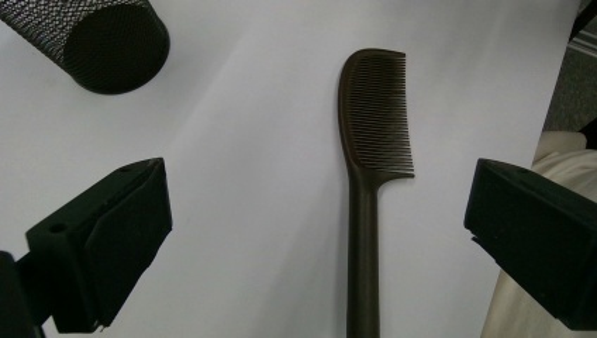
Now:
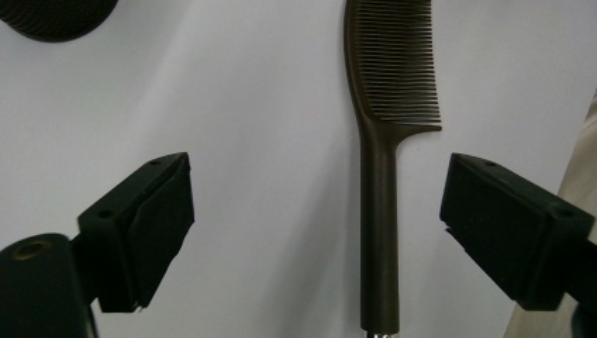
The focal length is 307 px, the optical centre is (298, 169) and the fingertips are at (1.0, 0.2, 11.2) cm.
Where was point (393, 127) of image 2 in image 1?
[375, 173]
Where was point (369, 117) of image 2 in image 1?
[356, 164]
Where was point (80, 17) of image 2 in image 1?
[131, 75]
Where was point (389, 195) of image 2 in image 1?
[371, 228]
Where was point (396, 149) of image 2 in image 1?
[378, 191]
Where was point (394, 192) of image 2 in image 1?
[376, 226]
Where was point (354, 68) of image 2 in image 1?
[344, 122]
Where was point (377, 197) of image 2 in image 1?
[361, 230]
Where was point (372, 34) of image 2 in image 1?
[359, 94]
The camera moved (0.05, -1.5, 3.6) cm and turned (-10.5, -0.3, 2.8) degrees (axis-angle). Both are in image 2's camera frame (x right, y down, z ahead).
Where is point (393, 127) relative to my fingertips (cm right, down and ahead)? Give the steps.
Match in image 1: (375, 173)
Lens distortion: small
With the camera's turn undone = (375, 173) rotated by (10.5, 0.3, -2.8) degrees = (377, 112)
Parallax in x = 377 − 393 = -16 px
Pixels from centre = 377 − 298 = 79 px
Depth = (focal length × move right − pixels from centre × move ahead) ÷ parallax = (307 × 0.05 − 79 × 3.6) ÷ (-16) = (15.35 − 284.4) ÷ (-16) = -269.05 ÷ (-16) = 16.8 cm
Right of the camera = (x − centre x) × depth ÷ focal length = (393 − 298) × 16.8 ÷ 307 = 5.2 cm
Down from the camera = (y − centre y) × depth ÷ focal length = (127 − 169) × 16.8 ÷ 307 = -2.3 cm
From the fingertips = (right, down, depth) − fingertips = (5.2, -2.3, 16.8) − (1.0, 0.2, 11.2) = (4.2, -2.5, 5.6) cm
If I closed now, would that point be between the fingertips? no
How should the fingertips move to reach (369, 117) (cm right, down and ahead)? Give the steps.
Match in image 1: (356, 164)
Lens distortion: small
With the camera's turn undone = (356, 164) rotated by (10.5, 0.3, -2.8) degrees = (357, 104)
Parallax in y = 104 − 117 = -13 px
Pixels from centre = 104 − 169 = -65 px
Depth = (focal length × move down − pixels from centre × move ahead) ÷ parallax = (307 × (-1.5) − (-65) × 3.6) ÷ (-13) = (-460.5 − (-234)) ÷ (-13) = -226.5 ÷ (-13) = 17.4 cm
Right of the camera = (x − centre x) × depth ÷ focal length = (369 − 298) × 17.4 ÷ 307 = 4.0 cm
Down from the camera = (y − centre y) × depth ÷ focal length = (117 − 169) × 17.4 ÷ 307 = -2.9 cm
From the fingertips = (right, down, depth) − fingertips = (4.0, -2.9, 17.4) − (1.0, 0.2, 11.2) = (3.0, -3.1, 6.2) cm
If I closed now, would that point be between the fingertips? no
